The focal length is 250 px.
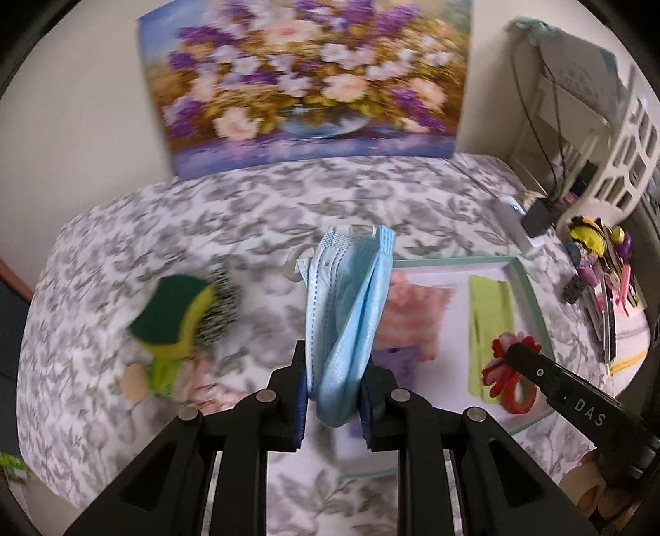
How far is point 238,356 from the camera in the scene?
0.884 feet

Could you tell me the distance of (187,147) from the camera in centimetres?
38.4

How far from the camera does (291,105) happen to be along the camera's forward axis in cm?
36.0

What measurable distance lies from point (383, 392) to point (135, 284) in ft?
1.325

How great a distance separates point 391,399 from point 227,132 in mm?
486

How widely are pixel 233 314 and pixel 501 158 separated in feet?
2.446

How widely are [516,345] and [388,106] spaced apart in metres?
0.435

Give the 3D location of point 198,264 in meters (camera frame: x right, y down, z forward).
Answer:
(-0.185, -0.026, 0.324)

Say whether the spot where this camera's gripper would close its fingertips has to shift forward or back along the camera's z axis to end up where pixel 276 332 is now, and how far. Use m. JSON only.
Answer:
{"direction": "forward", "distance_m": 0.153}

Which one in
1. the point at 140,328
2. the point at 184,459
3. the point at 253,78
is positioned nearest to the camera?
the point at 184,459

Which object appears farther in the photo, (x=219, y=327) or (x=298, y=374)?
(x=219, y=327)

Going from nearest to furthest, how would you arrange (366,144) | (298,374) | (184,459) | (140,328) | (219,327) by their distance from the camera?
(184,459), (298,374), (140,328), (219,327), (366,144)

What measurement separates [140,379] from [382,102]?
0.572 m

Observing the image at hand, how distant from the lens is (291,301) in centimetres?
30.3

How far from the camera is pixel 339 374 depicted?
0.299ft

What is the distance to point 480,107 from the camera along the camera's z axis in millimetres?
404

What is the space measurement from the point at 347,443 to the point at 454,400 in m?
0.127

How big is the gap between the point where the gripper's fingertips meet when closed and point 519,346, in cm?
13.6

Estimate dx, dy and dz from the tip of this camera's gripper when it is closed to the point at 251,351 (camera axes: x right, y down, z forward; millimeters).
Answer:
(-87, 44, 142)

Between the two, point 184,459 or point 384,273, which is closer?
point 184,459

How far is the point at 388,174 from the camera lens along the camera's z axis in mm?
423

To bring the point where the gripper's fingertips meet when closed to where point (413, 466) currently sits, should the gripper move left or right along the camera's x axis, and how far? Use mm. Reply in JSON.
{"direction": "right", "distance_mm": 21}

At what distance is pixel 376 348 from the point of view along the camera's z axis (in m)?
0.249

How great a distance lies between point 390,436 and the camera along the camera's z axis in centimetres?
6.6

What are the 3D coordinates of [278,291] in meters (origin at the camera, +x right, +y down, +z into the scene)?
(-0.063, 0.010, 0.310)

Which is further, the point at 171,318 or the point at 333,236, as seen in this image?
the point at 171,318

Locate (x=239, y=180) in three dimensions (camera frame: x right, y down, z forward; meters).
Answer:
(-0.166, -0.190, 0.423)
